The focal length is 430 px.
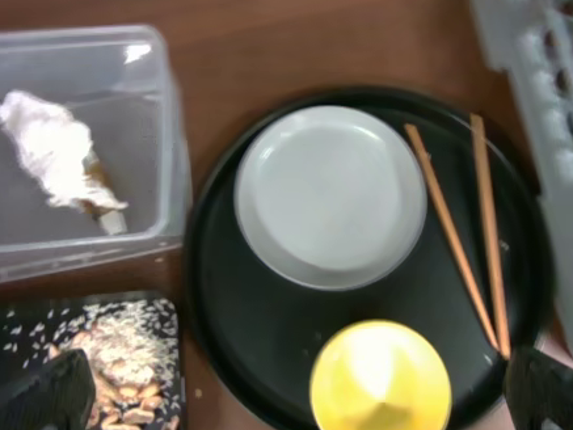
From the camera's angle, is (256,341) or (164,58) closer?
(164,58)

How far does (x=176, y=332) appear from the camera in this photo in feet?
1.402

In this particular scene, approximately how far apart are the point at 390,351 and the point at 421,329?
0.136 feet

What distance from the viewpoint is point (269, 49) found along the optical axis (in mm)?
490

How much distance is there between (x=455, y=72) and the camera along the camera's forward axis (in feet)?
1.556

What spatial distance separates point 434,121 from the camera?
451 millimetres

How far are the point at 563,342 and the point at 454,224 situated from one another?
0.158 m

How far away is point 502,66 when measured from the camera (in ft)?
1.483

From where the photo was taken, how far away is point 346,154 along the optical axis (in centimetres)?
45.3

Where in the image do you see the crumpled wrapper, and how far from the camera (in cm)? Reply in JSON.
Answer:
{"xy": [54, 148], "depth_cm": 42.3}

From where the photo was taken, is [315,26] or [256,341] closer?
[256,341]

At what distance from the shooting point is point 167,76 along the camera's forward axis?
0.370 meters

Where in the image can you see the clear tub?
[165, 139]

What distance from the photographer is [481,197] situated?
0.426 meters

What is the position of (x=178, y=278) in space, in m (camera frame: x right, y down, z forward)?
(-0.110, 0.065, 0.440)

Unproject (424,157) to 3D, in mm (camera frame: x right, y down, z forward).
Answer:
(146, -60, 446)

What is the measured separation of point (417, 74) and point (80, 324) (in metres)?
0.449

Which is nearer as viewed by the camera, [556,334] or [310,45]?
[556,334]

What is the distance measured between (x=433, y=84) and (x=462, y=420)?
35.1cm
